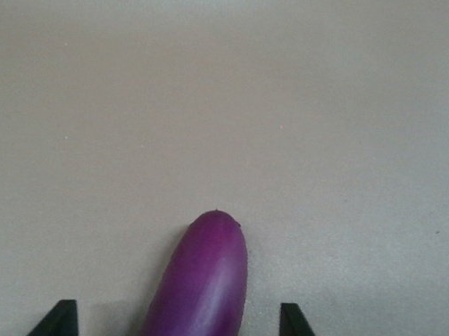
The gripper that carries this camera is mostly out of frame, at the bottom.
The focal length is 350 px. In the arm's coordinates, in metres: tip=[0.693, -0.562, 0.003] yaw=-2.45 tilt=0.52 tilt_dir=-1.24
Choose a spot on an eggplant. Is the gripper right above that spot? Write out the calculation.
Eggplant: pixel (203, 306)
Spot straight below the gripper: (179, 323)
Gap right in the image ~ 0.005 m
Gap up in the image ~ 0.005 m
Image right, in the arm's axes = (cos(yaw), sin(yaw)) = (cos(-2.45), sin(-2.45)) = (-0.770, -0.638)
Image up, in the arm's axes = (-sin(yaw), cos(yaw)) = (0.638, -0.770)
Move = gap right * image right + gap up * image up = 0.005 * (-0.770, -0.638) + 0.005 * (0.638, -0.770) = (-0.001, -0.007) m
Target = tip + move = (0.693, -0.562) + (-0.001, -0.007) = (0.692, -0.569) m
Distance to move = sqrt((-0.001)**2 + (-0.007)**2) = 0.007 m
Lined up (within 0.02 m)? 0.007 < 0.02, so yes
